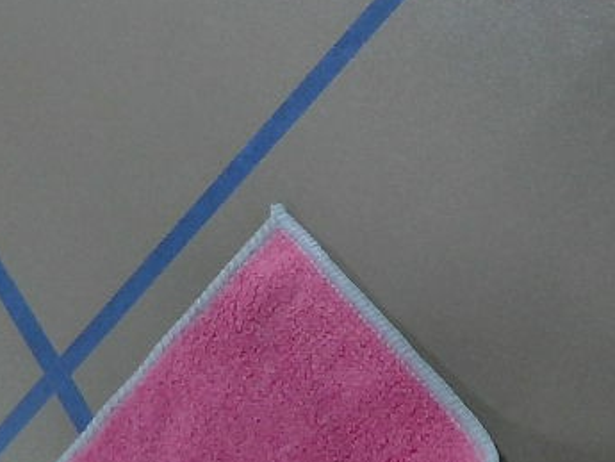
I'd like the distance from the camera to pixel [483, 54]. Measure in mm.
288 mm
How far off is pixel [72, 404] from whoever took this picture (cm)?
34.5 cm
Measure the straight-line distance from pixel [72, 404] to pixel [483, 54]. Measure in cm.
21.5 cm
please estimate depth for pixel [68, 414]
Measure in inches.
13.6 in
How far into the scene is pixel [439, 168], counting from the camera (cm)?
28.7 cm
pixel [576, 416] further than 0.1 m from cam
yep
